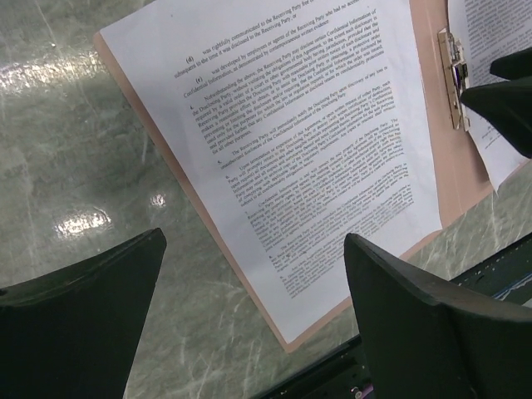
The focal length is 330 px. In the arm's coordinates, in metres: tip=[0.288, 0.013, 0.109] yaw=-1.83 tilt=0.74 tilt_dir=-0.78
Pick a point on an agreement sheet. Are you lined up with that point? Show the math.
Agreement sheet: pixel (285, 104)
Going straight down, the gripper lands at: (200, 193)
Gap right in the picture ≈ 0.067 m
Gap up in the picture ≈ 0.064 m
Picture right, in the arm's axes = (cos(yaw), sin(yaw)) = (cos(-1.83), sin(-1.83)) = (-0.256, -0.967)
Picture up, in the arm's axes = (-sin(yaw), cos(yaw)) = (0.967, -0.256)
Move = gap right × picture right + gap up × picture up = 0.067 × (-0.256, -0.967) + 0.064 × (0.967, -0.256) = (0.045, -0.081) m
Goal = tip + move = (0.288, 0.013) + (0.045, -0.081) = (0.333, -0.068) m
Distance to move = √(0.045² + (-0.081)²) = 0.093 m
Lined up (within 0.02 m)? 0.093 ≥ 0.02, so no
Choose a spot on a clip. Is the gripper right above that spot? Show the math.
Clip: pixel (451, 49)
Going straight down, the gripper lands at: (200, 193)
Gap right in the picture ≈ 0.237 m
Gap up in the picture ≈ 0.119 m
Picture right, in the arm's axes = (cos(yaw), sin(yaw)) = (cos(-1.83), sin(-1.83)) = (-0.256, -0.967)
Picture up, in the arm's axes = (-sin(yaw), cos(yaw)) = (0.967, -0.256)
Move = gap right × picture right + gap up × picture up = 0.237 × (-0.256, -0.967) + 0.119 × (0.967, -0.256) = (0.054, -0.260) m
Goal = tip + move = (0.288, 0.013) + (0.054, -0.260) = (0.342, -0.247) m
Distance to move = √(0.054² + (-0.260)²) = 0.266 m
Lined up (within 0.02 m)? 0.266 ≥ 0.02, so no
